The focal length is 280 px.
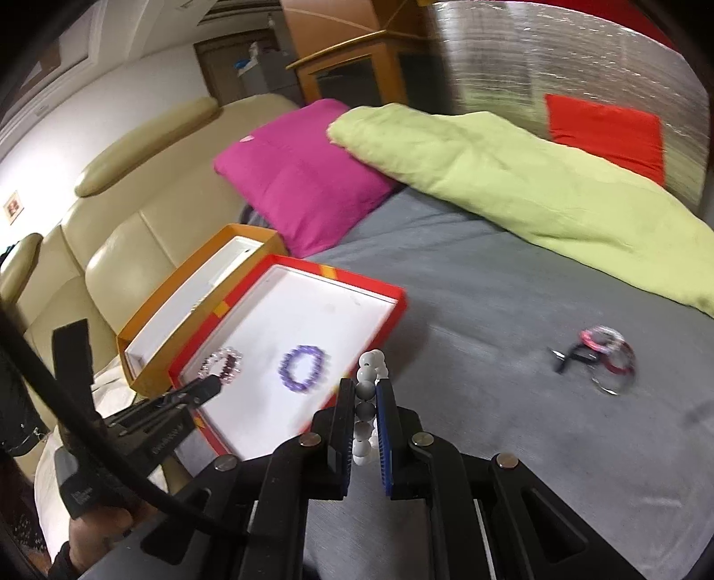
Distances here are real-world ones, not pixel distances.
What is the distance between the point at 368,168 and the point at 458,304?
12.50 inches

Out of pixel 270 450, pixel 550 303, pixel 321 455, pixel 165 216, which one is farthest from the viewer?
pixel 165 216

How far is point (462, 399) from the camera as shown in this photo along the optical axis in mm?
236

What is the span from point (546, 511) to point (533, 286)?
1.063 ft

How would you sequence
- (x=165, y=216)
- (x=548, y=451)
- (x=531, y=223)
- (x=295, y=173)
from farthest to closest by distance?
(x=165, y=216)
(x=295, y=173)
(x=531, y=223)
(x=548, y=451)

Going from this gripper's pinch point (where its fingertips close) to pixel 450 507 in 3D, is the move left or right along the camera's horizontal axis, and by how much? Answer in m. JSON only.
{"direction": "right", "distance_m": 0.018}

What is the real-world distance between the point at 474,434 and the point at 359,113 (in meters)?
0.536

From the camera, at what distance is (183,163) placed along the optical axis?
1.749ft

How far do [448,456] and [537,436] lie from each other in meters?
0.194

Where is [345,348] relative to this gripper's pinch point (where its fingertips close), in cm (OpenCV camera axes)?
(-1.9, 0.0, 17.3)

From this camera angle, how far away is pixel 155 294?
1.459 ft

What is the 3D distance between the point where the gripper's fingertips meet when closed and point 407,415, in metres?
0.041

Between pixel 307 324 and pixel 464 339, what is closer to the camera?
pixel 464 339

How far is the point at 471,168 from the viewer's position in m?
0.344

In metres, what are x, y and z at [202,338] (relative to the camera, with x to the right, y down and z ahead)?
(-0.248, 0.037, 0.377)

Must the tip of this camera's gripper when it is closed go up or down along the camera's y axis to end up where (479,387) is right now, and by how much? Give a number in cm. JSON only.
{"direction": "down", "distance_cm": 3.3}

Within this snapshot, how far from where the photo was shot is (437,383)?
0.832 ft

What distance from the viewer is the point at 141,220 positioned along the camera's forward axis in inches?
18.22

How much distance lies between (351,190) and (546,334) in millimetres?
392

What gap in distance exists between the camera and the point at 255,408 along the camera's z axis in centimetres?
28.0

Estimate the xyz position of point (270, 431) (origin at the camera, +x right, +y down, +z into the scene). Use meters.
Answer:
(-0.094, 0.121, 0.256)

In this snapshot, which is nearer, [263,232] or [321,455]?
[321,455]

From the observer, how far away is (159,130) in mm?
467

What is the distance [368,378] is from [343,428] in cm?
3.9

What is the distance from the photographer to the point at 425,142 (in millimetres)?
361

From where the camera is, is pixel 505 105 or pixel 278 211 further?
pixel 505 105

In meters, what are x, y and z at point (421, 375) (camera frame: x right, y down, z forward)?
(0.060, 0.060, 0.263)
